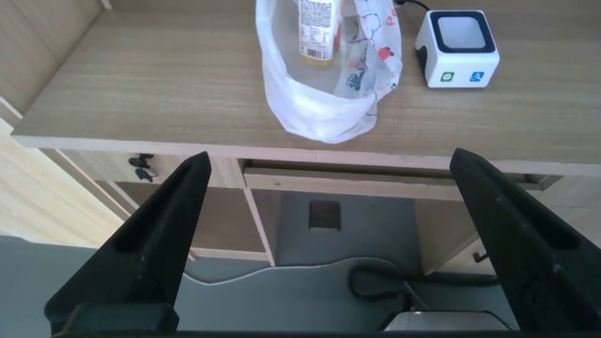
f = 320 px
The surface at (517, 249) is 245 mm above the table.
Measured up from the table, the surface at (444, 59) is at 50 mm.
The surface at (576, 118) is 0 mm above the table.
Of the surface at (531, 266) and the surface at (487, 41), the surface at (487, 41) is lower.
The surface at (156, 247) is 252 mm above the table.
